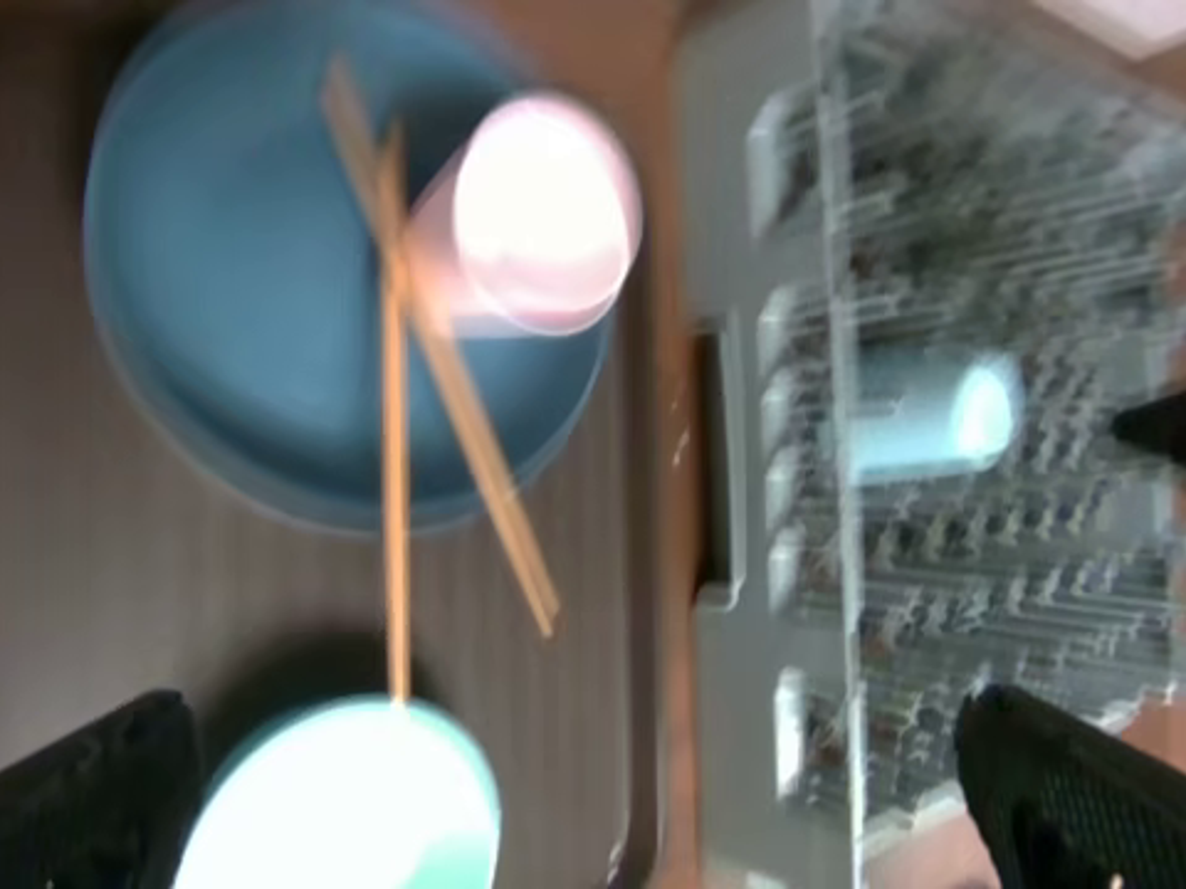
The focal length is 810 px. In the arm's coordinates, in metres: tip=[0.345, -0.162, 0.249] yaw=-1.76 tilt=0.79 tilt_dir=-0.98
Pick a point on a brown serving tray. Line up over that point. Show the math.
Brown serving tray: pixel (119, 584)
Spot straight below the gripper: (179, 566)
Offset right in the picture ~ -0.020 m
Offset up in the picture ~ -0.006 m
Picture right, in the arm's axes = (cos(yaw), sin(yaw)) = (cos(-1.76), sin(-1.76)) = (-0.188, -0.982)
Picture up, in the arm's axes = (-sin(yaw), cos(yaw)) = (0.982, -0.188)
Move = offset right * picture right + offset up * picture up = -0.020 * (-0.188, -0.982) + (-0.006) * (0.982, -0.188) = (-0.002, 0.021) m
New position = tip + move = (0.345, -0.162) + (-0.002, 0.021) = (0.343, -0.141) m
Length of the move = sqrt((-0.002)**2 + 0.021**2) = 0.021 m
Lined up before moving (within 0.02 m)? 0.021 >= 0.02, so no
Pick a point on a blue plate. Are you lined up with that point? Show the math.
Blue plate: pixel (231, 250)
Spot straight below the gripper: (179, 566)
Offset right in the picture ~ 0.012 m
Offset up in the picture ~ 0.121 m
Picture right, in the arm's axes = (cos(yaw), sin(yaw)) = (cos(-1.76), sin(-1.76)) = (-0.188, -0.982)
Picture up, in the arm's axes = (-sin(yaw), cos(yaw)) = (0.982, -0.188)
Move = offset right * picture right + offset up * picture up = 0.012 * (-0.188, -0.982) + 0.121 * (0.982, -0.188) = (0.117, -0.035) m
New position = tip + move = (0.345, -0.162) + (0.117, -0.035) = (0.462, -0.197) m
Length of the move = sqrt(0.117**2 + (-0.035)**2) = 0.122 m
Lined up (within 0.02 m)? 0.122 >= 0.02, so no
